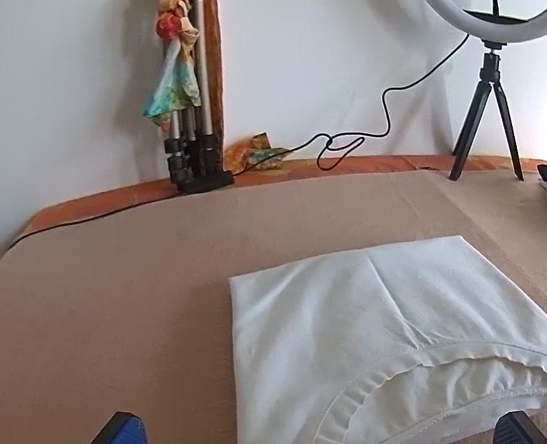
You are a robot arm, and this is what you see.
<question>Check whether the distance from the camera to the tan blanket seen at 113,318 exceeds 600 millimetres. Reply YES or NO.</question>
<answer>NO.</answer>
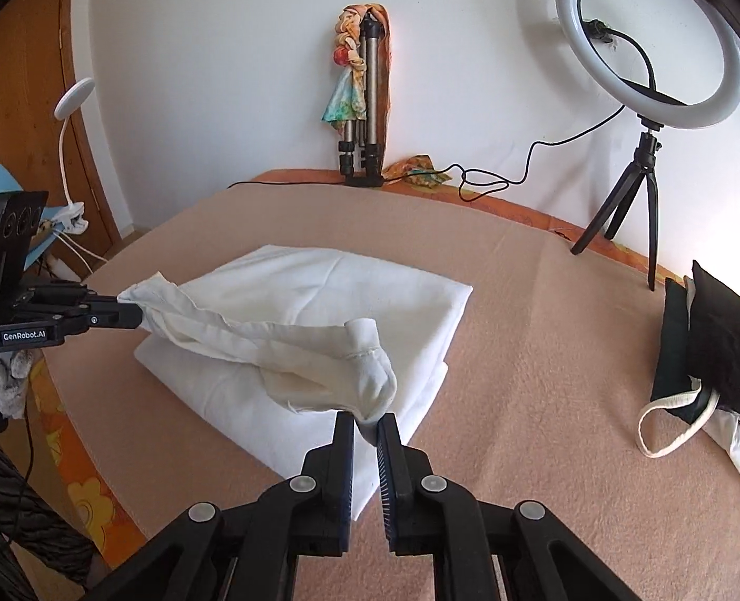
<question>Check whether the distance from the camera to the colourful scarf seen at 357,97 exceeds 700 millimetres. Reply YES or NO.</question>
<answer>NO.</answer>
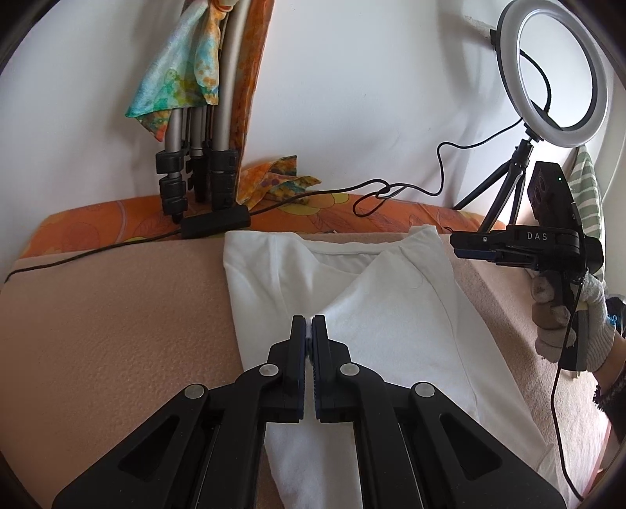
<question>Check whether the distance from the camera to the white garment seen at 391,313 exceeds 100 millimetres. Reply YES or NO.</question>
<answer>YES.</answer>
